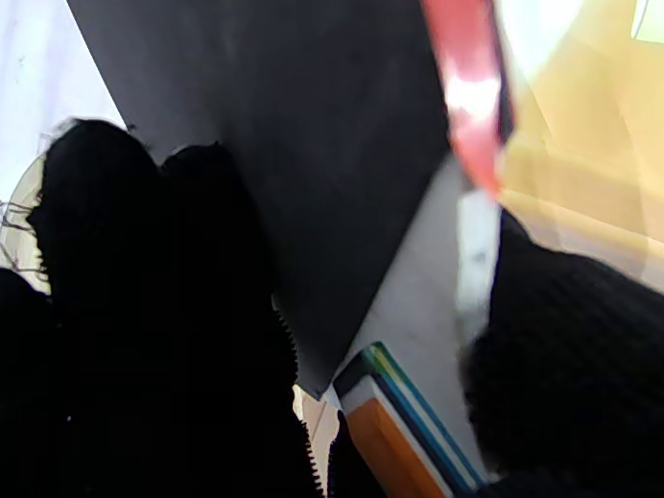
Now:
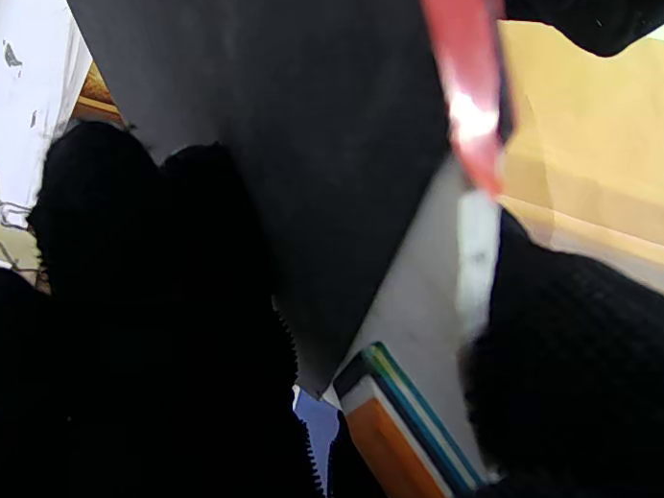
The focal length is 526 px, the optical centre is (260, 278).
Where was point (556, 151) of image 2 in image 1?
[652, 174]
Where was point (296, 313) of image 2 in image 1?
on the gripper
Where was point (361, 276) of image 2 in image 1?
on the gripper
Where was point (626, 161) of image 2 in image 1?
out of view
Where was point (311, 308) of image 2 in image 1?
on the gripper
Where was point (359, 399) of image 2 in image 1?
on the gripper
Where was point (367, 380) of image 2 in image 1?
on the gripper
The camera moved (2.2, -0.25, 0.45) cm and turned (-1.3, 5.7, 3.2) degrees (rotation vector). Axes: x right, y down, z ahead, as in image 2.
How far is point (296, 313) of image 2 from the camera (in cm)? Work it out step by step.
Same point in image 1: it moves with the camera, so can't triangulate
Estimated depth ≈ 10.7 cm
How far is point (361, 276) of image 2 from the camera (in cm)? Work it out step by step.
Same point in image 1: it moves with the camera, so can't triangulate
Estimated depth ≈ 8.4 cm
